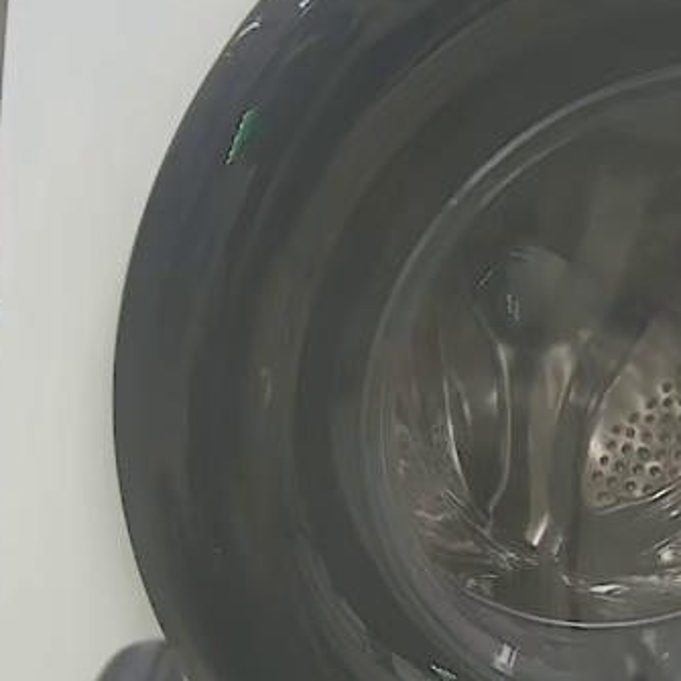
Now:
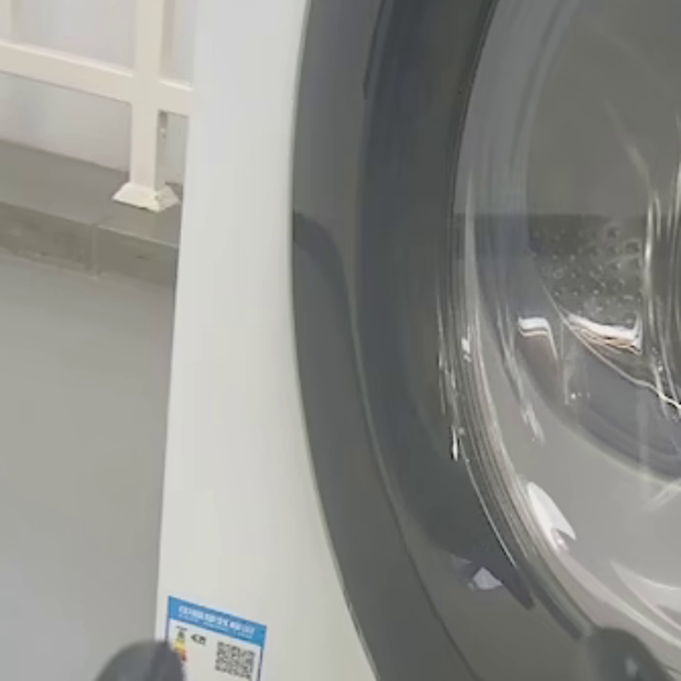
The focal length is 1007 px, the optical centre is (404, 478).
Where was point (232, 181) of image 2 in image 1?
[38, 433]
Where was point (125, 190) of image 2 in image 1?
out of view
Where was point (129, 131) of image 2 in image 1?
out of view
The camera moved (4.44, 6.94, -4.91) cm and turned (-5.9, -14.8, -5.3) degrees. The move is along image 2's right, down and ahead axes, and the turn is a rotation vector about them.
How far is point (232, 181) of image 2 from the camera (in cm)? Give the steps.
Same point in image 1: (38, 433)
Lens distortion: small
Without the rotation = (38, 433) rotated by (5.9, 14.8, 5.3) degrees = (320, 313)
Disparity in y = 313 − 181 = 132 px
Pixels from centre = 313 − 478 = -165 px
Depth = (focal length × move down − pixels from centre × move ahead) ÷ disparity = (1007 × 6.94 − (-165) × (-4.91)) ÷ 132 = (6988.58 − 810.15) ÷ 132 = 6178.43 ÷ 132 = 46.8 cm
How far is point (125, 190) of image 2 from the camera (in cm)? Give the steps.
Same point in image 1: out of view, so can't triangulate
Estimated depth ≈ 124.1 cm
